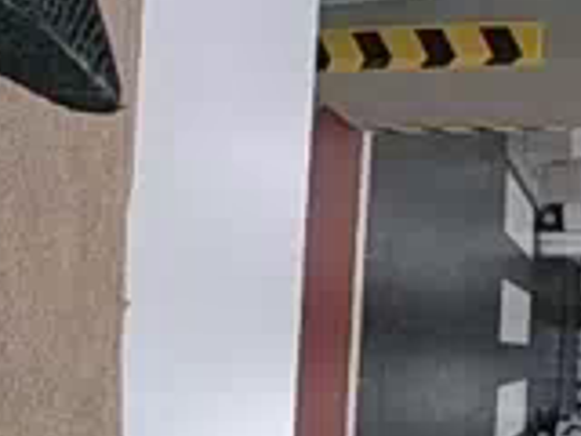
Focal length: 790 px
Q: is point (59,241) more distant from the lens than point (470,219)
(Y/N)
A: N.
Q: Which of point (375,416) or point (401,1) is the shorter distance from the camera?
A: Point (401,1).
Q: Is point (506,99) in excess of 1.6 metres from the lens? (Y/N)
A: Y.
Q: Find the depth of point (462,74).
A: About 2.36 metres.
